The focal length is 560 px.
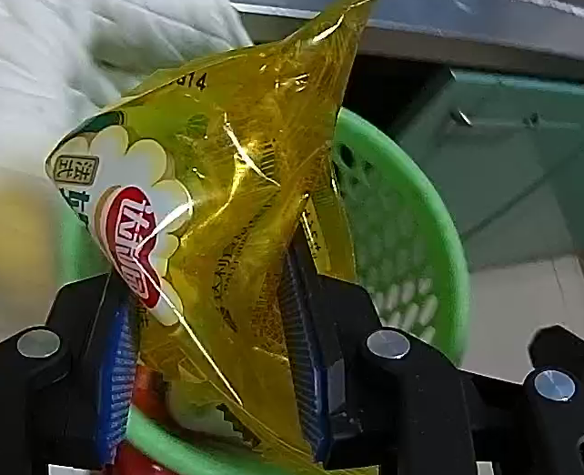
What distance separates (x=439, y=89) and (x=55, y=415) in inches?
18.27

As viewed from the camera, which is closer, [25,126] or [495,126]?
[25,126]

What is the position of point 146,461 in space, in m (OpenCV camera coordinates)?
(-0.126, 0.218, 0.490)

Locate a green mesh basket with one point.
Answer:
(398, 235)

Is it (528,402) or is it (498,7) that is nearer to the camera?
(528,402)

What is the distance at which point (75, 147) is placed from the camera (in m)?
0.11

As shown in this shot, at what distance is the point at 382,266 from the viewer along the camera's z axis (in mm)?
450

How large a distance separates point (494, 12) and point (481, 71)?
0.06 m

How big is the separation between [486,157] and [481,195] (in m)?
0.13

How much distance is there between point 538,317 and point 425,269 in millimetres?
1081

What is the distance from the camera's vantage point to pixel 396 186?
1.363 feet

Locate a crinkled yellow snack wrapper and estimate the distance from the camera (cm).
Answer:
(235, 198), 9.7 cm

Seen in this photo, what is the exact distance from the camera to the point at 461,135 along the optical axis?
0.56m

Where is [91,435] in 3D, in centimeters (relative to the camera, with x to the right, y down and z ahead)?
(-2.5, 2.8, 7.0)

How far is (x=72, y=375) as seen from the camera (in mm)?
79

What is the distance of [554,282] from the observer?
4.570 ft

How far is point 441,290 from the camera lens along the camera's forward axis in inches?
15.28

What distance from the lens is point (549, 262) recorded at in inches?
55.69

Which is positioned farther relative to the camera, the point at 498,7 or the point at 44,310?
the point at 498,7
